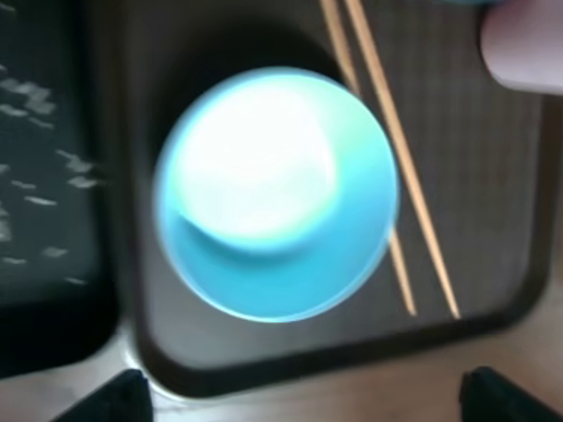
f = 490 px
(1) Planning a pinch grasp: is the bowl at pixel 274,264 narrower than the 20 cm finger gap? Reply YES or NO.
Solution: YES
(2) Hey, which is nearer the camera, the black tray at pixel 485,130 or the bowl at pixel 274,264? Reply in plain English.
Solution: Of the black tray at pixel 485,130 and the bowl at pixel 274,264, the one in front from the camera's view is the bowl.
(3) Checking: how far is the bowl at pixel 274,264 from the black tray at pixel 485,130? Round it. Reply in plain English.
Solution: In the real scene, the bowl at pixel 274,264 and the black tray at pixel 485,130 are separated by 17 cm, point to point.
